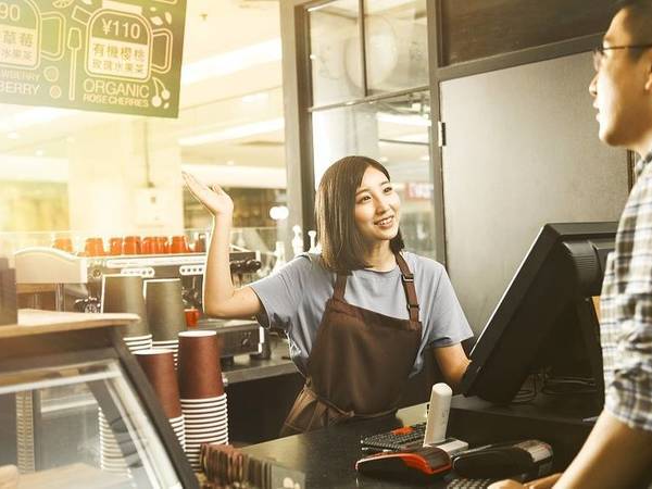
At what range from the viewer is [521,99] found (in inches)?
138

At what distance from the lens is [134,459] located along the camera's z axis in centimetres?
142

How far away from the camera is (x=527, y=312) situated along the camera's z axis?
5.06 feet

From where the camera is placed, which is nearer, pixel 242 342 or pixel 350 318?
pixel 350 318

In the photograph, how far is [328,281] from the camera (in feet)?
8.47

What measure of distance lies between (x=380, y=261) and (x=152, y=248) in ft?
6.05

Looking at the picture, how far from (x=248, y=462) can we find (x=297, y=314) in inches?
47.6

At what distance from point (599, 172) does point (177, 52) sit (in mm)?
1837

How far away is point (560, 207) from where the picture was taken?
11.1 feet

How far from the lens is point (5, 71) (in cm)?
313

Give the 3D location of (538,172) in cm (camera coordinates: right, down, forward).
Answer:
(89, -30, 346)

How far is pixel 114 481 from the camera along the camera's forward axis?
4.88 ft

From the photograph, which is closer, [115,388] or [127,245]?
[115,388]

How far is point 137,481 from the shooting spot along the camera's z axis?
142cm

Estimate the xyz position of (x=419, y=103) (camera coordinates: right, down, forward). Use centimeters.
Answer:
(46, -69, 406)

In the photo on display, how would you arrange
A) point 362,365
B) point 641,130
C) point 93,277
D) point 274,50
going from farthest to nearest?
point 274,50 → point 93,277 → point 362,365 → point 641,130

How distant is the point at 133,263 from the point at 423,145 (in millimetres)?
1518

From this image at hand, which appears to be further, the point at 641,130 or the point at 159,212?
the point at 159,212

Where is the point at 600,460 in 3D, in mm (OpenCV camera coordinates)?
(360, 283, 1080)

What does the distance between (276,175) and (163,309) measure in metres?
13.7

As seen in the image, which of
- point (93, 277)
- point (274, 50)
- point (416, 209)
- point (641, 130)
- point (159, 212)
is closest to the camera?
point (641, 130)

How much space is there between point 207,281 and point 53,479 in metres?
0.99

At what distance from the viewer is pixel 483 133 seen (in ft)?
12.0
